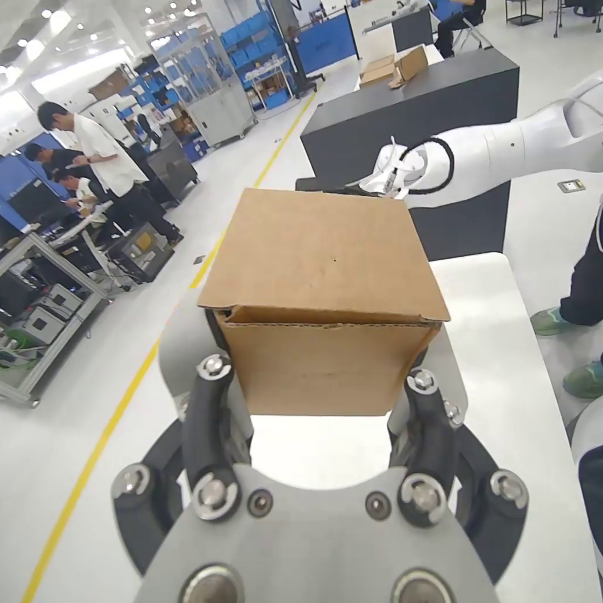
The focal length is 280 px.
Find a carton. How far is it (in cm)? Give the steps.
Pixel: (320, 290)
Edges: (198, 300), (445, 307)
Span in pixels = √((445 - 198)² + (307 - 300)²) = 247 px
True span ≈ 8.0 cm
Distance = focal length × true span / span in pixels = 280 × 8.0 / 247 = 9.1 cm
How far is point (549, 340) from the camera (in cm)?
110.9
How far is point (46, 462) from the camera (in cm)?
169.4
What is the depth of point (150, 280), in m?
2.734
